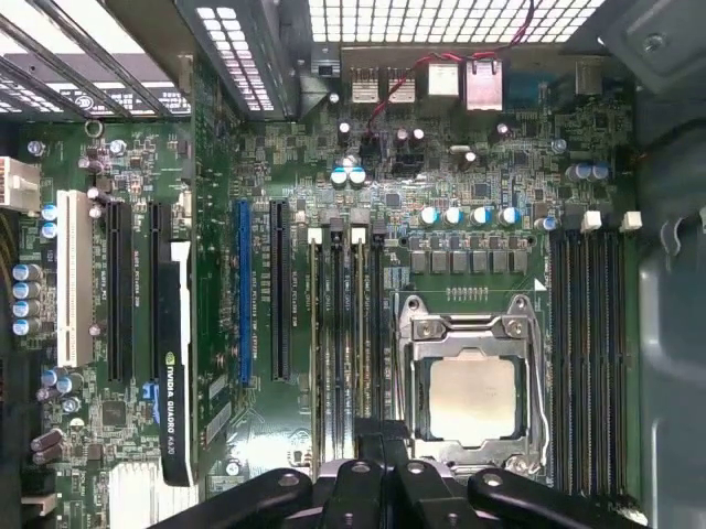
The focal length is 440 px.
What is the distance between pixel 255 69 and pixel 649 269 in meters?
0.215

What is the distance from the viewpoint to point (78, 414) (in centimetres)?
22.1

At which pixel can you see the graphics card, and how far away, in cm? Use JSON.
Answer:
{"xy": [175, 375], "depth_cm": 15.4}

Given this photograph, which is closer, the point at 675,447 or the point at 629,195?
the point at 675,447

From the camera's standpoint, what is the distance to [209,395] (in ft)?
0.544

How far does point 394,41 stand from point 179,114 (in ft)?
0.363

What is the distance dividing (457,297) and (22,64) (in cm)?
21.1

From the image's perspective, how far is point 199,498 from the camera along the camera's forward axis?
21.5 cm

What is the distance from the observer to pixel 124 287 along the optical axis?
0.720 ft

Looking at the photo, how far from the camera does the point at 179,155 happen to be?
0.735 feet

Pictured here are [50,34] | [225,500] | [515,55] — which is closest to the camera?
[225,500]

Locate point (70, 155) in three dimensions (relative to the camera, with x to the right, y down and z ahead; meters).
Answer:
(-0.145, -0.059, 0.223)

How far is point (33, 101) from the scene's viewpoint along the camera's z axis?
0.198 meters

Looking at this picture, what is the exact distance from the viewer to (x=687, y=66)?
0.162 metres

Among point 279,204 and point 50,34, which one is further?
point 279,204

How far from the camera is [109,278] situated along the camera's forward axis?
21.7 cm

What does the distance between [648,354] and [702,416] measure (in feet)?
0.129

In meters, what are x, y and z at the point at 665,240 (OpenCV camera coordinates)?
(0.153, -0.015, 0.210)
